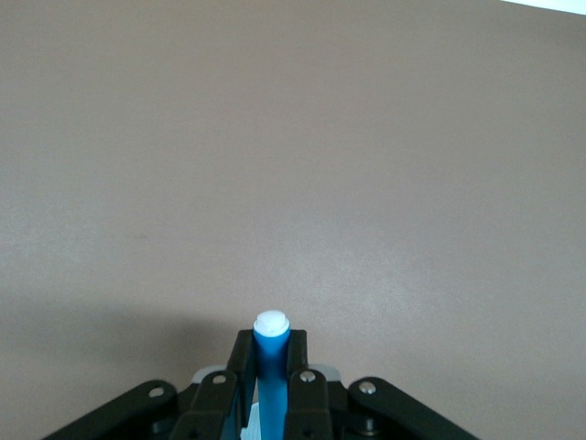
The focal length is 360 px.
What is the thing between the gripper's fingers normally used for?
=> It looks like a marker, which is normally used for writing or drawing.
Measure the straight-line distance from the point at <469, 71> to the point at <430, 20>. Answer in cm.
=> 6.8 cm
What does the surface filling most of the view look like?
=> It is a plain, smooth, greyish-beige surface with a soft sheen.
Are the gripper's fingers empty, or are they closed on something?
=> Closed on something
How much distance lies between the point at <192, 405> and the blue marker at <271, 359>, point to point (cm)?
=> 5.3 cm
